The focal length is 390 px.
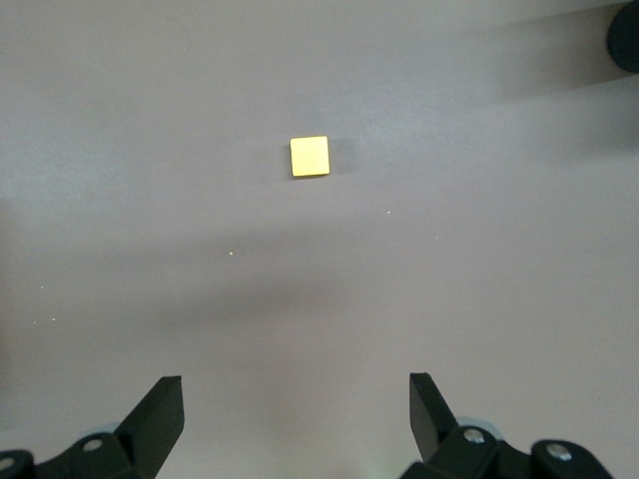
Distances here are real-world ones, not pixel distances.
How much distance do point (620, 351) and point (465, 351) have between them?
0.24 m

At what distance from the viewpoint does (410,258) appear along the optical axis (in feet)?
1.91

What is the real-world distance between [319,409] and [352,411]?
0.182 ft

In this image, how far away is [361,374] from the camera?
2.025 ft

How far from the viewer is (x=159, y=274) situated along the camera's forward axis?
60.2 centimetres

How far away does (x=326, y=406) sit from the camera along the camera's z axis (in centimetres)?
62.9

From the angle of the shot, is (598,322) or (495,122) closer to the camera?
(495,122)

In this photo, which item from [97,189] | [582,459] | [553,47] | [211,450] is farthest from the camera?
[211,450]

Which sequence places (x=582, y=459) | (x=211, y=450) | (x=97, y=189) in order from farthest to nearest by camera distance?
(x=211, y=450)
(x=97, y=189)
(x=582, y=459)

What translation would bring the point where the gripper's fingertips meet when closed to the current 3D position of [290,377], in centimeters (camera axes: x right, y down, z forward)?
(-4.1, 16.1, 45.9)

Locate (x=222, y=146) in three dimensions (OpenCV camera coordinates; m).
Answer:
(-0.146, -0.139, 0.565)

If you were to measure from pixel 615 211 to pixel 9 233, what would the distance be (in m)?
0.92

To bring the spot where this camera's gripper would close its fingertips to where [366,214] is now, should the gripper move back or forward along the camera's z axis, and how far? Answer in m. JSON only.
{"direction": "forward", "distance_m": 0.410}

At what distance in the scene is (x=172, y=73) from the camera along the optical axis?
0.55 m

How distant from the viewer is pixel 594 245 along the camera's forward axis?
56.8cm

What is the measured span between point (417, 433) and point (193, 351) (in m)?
0.56

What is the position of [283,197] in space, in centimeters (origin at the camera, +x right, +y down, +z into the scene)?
(-5.8, -6.5, 57.5)

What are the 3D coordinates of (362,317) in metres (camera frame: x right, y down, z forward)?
(0.064, 0.119, 0.601)

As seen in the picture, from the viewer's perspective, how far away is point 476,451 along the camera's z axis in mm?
98

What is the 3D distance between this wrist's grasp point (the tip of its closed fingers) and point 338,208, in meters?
0.43

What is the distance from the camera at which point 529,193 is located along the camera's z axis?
0.56 metres

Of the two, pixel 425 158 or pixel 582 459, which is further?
pixel 425 158

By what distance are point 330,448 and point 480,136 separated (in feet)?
1.80

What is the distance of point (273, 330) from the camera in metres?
0.61

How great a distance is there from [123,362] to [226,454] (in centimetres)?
23.2

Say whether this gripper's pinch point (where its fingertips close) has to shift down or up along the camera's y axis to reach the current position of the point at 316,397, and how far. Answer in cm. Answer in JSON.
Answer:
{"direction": "down", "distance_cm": 19.5}

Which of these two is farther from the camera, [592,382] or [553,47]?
[592,382]
